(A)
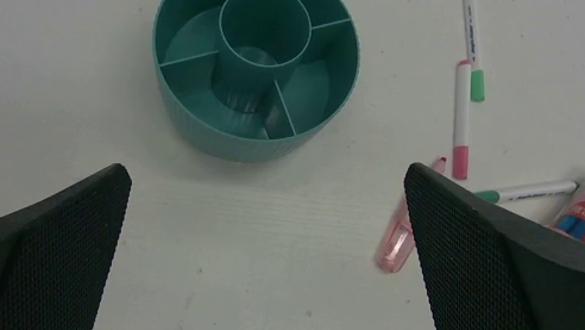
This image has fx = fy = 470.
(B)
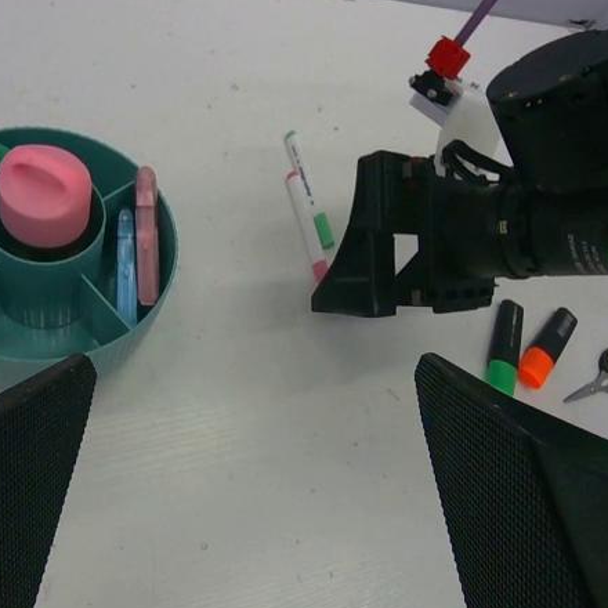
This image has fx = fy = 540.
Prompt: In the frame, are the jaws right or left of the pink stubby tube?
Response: Right

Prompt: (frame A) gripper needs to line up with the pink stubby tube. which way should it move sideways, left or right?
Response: Right

